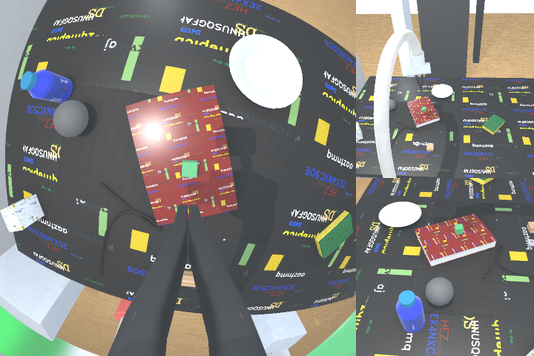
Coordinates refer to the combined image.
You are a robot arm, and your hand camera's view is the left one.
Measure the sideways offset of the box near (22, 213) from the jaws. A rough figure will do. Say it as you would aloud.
left: thirty-five centimetres
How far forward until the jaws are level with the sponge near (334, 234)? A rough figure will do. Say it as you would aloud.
sixteen centimetres
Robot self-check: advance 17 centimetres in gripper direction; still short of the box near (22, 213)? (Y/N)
N
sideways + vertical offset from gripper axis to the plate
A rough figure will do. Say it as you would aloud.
right: fourteen centimetres, up: sixteen centimetres
